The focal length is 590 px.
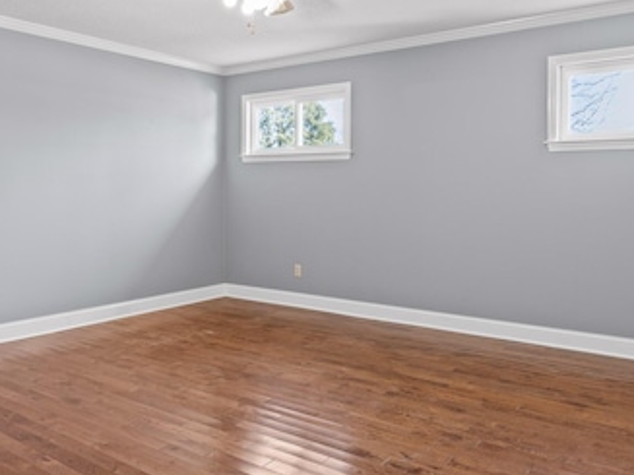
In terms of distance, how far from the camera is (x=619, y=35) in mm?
4305

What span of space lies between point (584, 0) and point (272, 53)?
274 centimetres

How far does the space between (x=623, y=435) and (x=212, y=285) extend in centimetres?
426

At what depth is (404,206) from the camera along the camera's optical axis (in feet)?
17.5

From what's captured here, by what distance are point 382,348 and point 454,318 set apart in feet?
2.83

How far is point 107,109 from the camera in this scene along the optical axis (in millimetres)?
5189

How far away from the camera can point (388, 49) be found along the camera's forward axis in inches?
208

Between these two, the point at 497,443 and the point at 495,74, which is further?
the point at 495,74

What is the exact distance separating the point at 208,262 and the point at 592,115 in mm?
3901

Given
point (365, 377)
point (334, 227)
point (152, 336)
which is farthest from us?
point (334, 227)

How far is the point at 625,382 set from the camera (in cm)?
387

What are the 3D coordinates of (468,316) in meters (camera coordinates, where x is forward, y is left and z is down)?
(5.06, -1.22, 0.63)

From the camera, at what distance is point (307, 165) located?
5.89 meters

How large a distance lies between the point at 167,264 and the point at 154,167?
99cm

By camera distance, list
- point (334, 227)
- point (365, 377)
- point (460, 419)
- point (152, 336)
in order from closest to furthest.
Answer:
point (460, 419), point (365, 377), point (152, 336), point (334, 227)

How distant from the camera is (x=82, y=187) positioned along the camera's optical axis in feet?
16.5

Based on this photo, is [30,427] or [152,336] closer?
[30,427]

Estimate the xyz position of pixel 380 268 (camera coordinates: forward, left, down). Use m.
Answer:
(5.50, -0.56, 0.27)

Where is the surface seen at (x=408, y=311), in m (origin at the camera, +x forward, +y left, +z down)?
(5.35, -0.78, 0.63)

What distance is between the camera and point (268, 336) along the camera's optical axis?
485 centimetres

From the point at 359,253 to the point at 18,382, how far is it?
3106 millimetres

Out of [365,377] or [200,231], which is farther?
[200,231]

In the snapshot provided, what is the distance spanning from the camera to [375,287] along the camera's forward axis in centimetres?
555
